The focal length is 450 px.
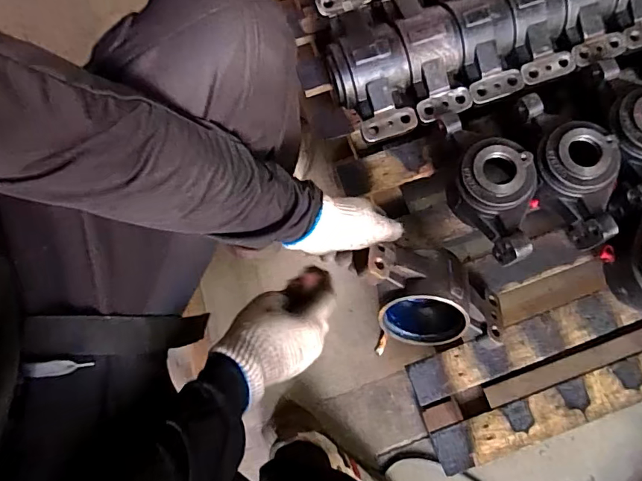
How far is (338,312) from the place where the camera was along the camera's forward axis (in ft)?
2.447

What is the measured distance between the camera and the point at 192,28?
0.347 m

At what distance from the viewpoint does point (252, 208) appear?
16.52 inches

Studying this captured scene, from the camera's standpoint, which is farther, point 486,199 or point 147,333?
point 486,199

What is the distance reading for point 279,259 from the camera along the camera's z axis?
0.768 metres

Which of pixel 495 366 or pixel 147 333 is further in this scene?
pixel 495 366

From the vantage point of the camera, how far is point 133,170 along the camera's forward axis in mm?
337

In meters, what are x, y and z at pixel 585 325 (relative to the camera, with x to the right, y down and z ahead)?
(0.371, 0.118, 0.607)

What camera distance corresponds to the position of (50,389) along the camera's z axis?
36.2 cm

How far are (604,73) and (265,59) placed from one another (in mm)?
519

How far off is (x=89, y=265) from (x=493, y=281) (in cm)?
50.7

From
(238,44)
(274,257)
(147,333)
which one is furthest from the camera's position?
(274,257)

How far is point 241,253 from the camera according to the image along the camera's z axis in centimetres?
76.7

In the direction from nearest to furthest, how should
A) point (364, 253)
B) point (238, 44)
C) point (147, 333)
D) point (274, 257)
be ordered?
point (238, 44), point (147, 333), point (364, 253), point (274, 257)

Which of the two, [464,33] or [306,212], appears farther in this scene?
[464,33]

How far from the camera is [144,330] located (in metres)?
0.412

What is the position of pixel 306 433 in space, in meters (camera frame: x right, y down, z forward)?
(-0.019, 0.275, 0.646)

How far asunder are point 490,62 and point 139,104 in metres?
0.522

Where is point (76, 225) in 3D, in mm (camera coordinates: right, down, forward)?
(-211, -13, 408)

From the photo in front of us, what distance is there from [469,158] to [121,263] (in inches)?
17.16

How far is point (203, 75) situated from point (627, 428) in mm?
767

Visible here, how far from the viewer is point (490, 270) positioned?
64.4cm

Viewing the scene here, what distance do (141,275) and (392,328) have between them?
0.318m
